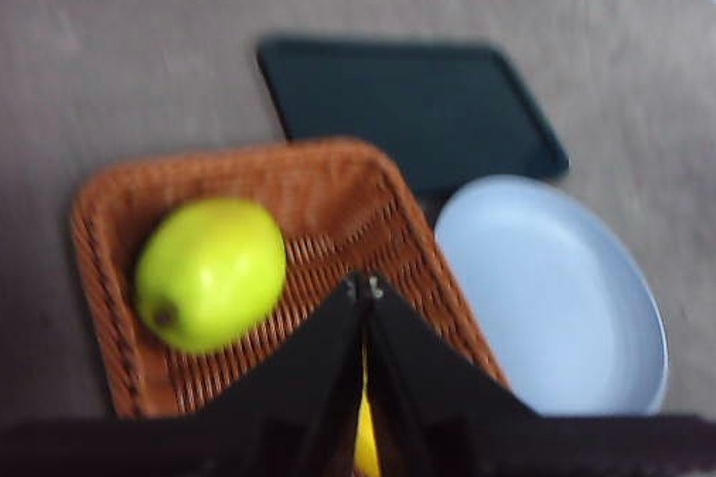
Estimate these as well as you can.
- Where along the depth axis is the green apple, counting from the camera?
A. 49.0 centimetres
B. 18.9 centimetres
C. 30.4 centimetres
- C. 30.4 centimetres
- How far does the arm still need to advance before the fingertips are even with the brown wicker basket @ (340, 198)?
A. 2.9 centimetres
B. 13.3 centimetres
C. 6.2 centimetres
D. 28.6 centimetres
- D. 28.6 centimetres
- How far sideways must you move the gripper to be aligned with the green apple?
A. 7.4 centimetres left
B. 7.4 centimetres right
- A. 7.4 centimetres left
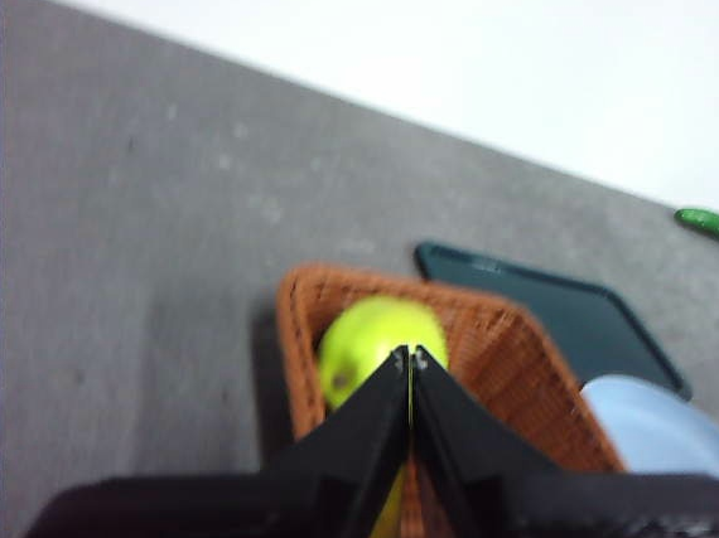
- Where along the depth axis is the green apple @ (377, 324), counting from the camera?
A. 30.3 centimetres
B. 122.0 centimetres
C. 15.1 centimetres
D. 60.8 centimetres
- A. 30.3 centimetres
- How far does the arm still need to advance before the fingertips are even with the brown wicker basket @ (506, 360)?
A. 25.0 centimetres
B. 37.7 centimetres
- A. 25.0 centimetres
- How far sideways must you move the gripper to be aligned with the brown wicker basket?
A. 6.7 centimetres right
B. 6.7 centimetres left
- A. 6.7 centimetres right
